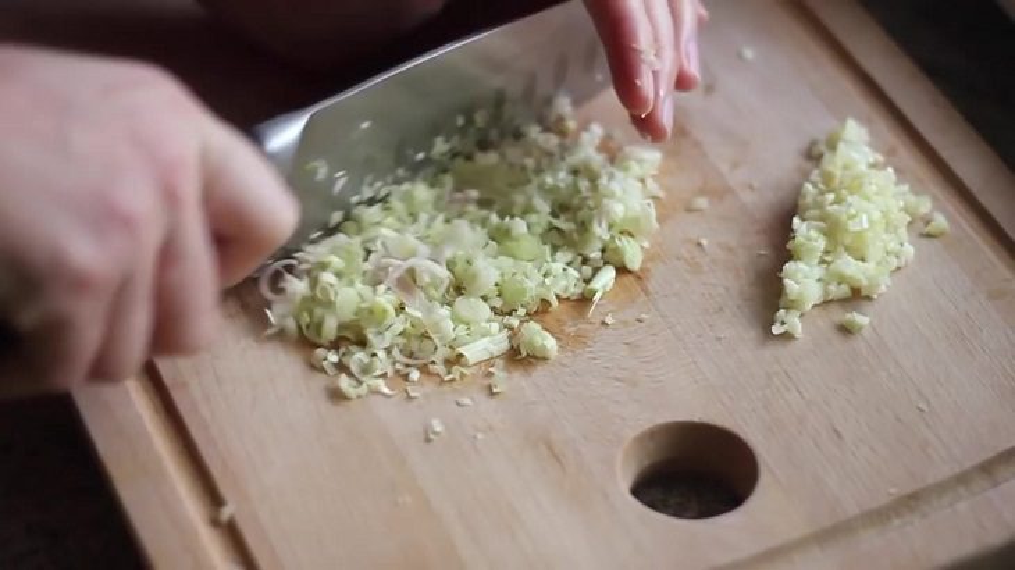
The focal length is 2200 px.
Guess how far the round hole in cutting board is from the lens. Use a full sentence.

The z-distance from the camera to the round hole in cutting board is 647 mm.

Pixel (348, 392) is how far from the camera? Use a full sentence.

Pixel (348, 392) has a depth from the camera of 639 mm.

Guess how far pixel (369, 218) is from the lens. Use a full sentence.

Looking through the camera, pixel (369, 218) is about 678 mm away.

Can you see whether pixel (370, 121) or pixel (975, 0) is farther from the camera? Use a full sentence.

Of the pair pixel (370, 121) and pixel (975, 0), the one farther out is pixel (975, 0).

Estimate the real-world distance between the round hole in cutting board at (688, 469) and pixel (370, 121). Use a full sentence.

The straight-line distance between the round hole in cutting board at (688, 469) and pixel (370, 121) is 142 mm.

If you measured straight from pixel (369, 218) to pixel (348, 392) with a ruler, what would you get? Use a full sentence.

The Euclidean distance from pixel (369, 218) to pixel (348, 392) measures 65 mm.

